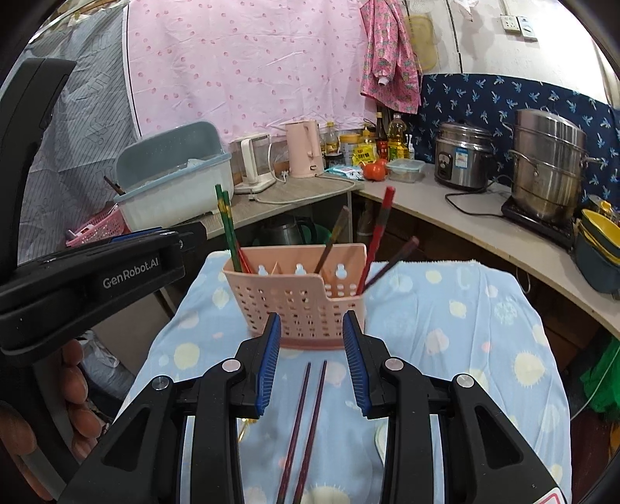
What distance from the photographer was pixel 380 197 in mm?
783

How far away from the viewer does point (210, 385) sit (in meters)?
0.07

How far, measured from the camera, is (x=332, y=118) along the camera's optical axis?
3.524 feet

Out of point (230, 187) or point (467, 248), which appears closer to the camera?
point (467, 248)

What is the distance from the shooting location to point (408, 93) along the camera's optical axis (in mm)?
954

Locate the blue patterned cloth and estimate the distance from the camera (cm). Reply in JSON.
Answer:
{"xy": [465, 318], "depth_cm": 33.8}

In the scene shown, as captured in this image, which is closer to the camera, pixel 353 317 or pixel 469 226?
pixel 353 317

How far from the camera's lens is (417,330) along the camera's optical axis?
0.35 metres

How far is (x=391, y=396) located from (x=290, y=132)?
3.260 ft

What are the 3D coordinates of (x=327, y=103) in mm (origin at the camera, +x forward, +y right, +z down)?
(1015, 77, -786)

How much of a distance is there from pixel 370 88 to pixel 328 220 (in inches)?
27.98

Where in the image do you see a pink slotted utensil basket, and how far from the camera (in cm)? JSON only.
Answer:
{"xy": [298, 299], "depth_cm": 29.7}

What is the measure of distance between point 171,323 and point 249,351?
0.41 meters

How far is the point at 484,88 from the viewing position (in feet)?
2.09

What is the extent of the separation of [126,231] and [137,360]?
499mm

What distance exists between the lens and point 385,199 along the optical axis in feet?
0.67

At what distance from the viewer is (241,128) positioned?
2.814 ft

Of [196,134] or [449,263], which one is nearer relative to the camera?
[449,263]

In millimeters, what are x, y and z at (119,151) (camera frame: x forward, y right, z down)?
(625, -736, -419)
